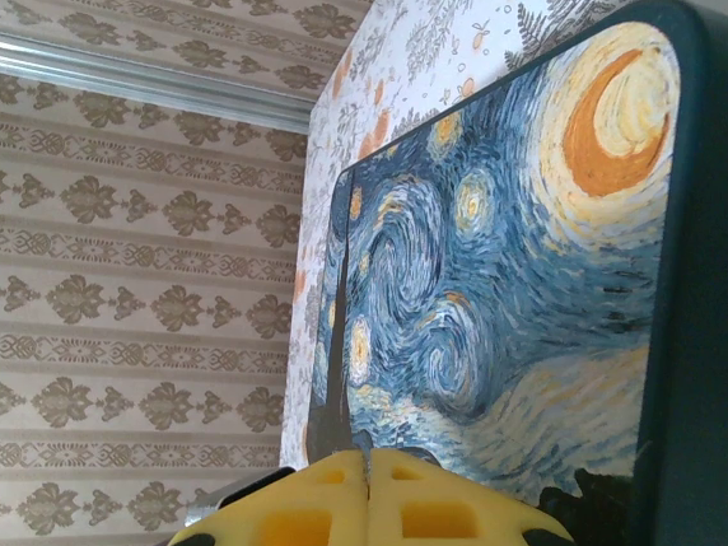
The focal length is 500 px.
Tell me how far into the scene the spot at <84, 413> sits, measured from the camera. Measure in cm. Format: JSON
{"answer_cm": 67.5}
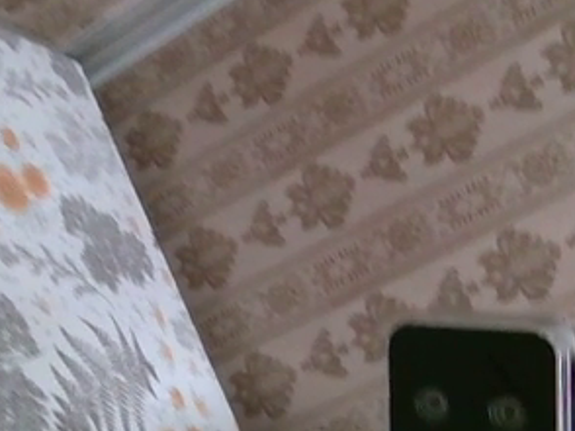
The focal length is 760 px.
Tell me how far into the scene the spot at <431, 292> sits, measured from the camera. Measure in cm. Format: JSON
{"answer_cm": 71.8}
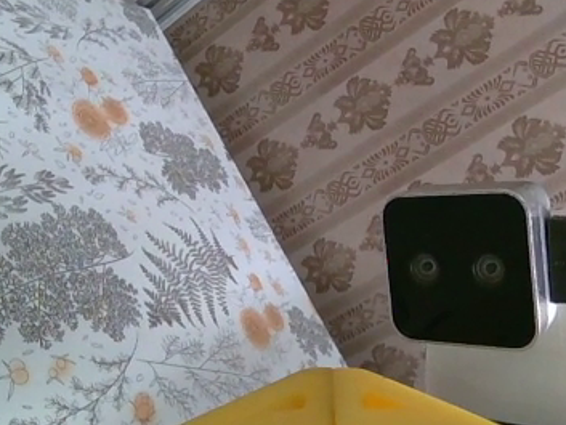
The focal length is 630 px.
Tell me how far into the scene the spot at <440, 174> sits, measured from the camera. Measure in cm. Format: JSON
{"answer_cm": 68.9}
